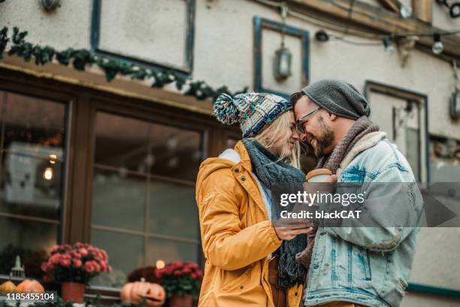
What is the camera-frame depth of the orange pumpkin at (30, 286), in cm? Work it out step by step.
Edge pixels: (16, 288), (44, 288)
Actual size across the line of sight ≈ 20.6 cm
Size in pixels = 44 - 16 = 28 px
Focal length ≈ 1450 px
Depth = focal length × actual size / size in pixels = 1450 × 20.6 / 28 = 1066.8 cm
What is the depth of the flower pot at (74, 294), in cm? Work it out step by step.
Edge pixels: (61, 292), (84, 292)
Actual size across the line of sight ≈ 17.9 cm
Size in pixels = 84 - 61 = 23 px
Depth = focal length × actual size / size in pixels = 1450 × 17.9 / 23 = 1128.5 cm
